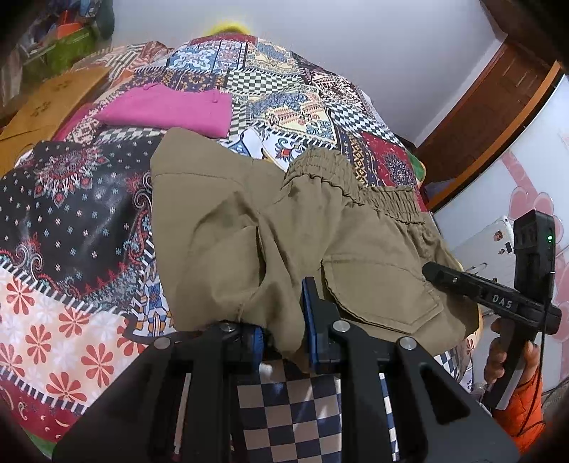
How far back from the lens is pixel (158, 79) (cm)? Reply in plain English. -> The photo places pixel (158, 79) at a depth of 37.1 cm.
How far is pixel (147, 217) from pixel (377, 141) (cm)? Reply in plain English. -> The estimated distance from pixel (377, 141) to pixel (147, 217) is 48.6 cm.
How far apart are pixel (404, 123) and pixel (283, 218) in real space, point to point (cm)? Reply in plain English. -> The distance separating pixel (404, 123) and pixel (283, 218) is roughly 240.5 cm.
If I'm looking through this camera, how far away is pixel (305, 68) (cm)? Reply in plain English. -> The depth of pixel (305, 68) is 53.4 cm.
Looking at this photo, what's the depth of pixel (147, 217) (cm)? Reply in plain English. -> From where the picture was taken, pixel (147, 217) is about 19.7 cm away.
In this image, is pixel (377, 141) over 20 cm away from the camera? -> Yep.
